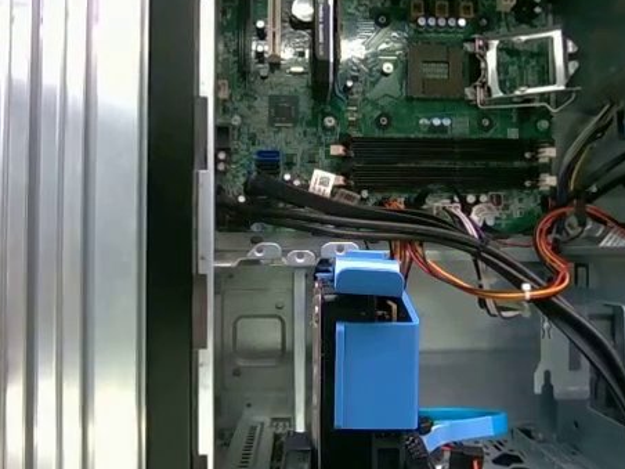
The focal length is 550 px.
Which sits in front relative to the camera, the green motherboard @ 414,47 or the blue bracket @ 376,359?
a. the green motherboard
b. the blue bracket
b.

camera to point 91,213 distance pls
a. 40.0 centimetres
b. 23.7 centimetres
a.

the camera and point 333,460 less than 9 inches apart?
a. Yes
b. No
a.

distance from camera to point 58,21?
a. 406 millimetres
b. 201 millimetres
a.

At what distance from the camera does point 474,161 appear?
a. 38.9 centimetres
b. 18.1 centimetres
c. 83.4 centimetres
a.

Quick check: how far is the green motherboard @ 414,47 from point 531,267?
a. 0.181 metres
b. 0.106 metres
a.

